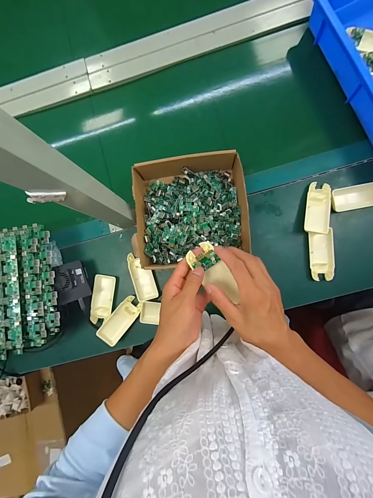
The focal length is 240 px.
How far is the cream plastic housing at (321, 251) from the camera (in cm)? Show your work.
Endpoints: (328, 228), (332, 280)
True span ≈ 10.4 cm
Span in pixels = √((332 − 328)² + (280 − 228)²) = 52 px
Distance from the camera = focal length × true span ÷ span in pixels = 240 × 10.4 ÷ 52 = 48.0 cm
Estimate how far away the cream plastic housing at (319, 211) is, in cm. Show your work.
Endpoints: (324, 183), (319, 233)
True span ≈ 10.1 cm
Span in pixels = √((324 − 319)² + (233 − 183)²) = 50 px
Distance from the camera = focal length × true span ÷ span in pixels = 240 × 10.1 ÷ 50 = 48.5 cm
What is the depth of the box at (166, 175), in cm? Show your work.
Endpoints: (135, 212), (249, 212)
True span ≈ 23.1 cm
Span in pixels = 249 − 135 = 114 px
Distance from the camera = focal length × true span ÷ span in pixels = 240 × 23.1 ÷ 114 = 48.6 cm
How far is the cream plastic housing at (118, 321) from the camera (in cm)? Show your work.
Endpoints: (134, 296), (100, 339)
True span ≈ 11.5 cm
Span in pixels = √((134 − 100)² + (339 − 296)²) = 55 px
Distance from the camera = focal length × true span ÷ span in pixels = 240 × 11.5 ÷ 55 = 50.2 cm
